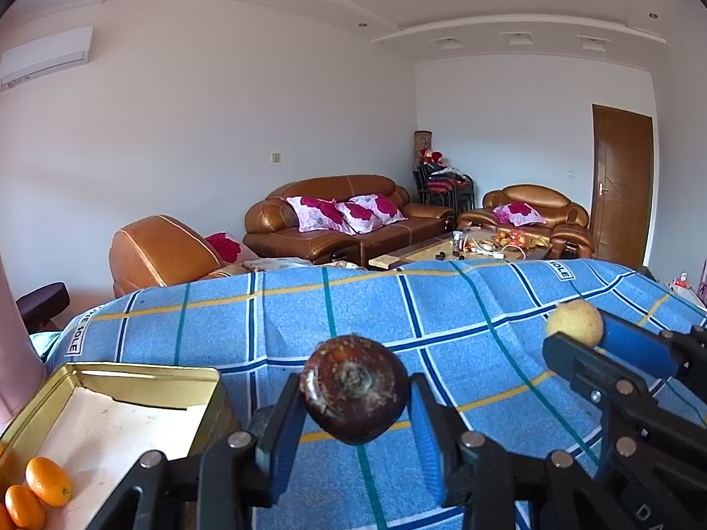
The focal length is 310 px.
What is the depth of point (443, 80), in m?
3.418
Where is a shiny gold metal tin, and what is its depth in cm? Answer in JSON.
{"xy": [141, 375], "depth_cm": 20.3}
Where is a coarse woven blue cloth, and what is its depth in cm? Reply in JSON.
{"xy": [465, 323], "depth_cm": 28.9}
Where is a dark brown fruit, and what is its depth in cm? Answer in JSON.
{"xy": [354, 390], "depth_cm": 10.2}
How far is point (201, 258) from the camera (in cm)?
104.8
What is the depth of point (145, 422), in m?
0.197
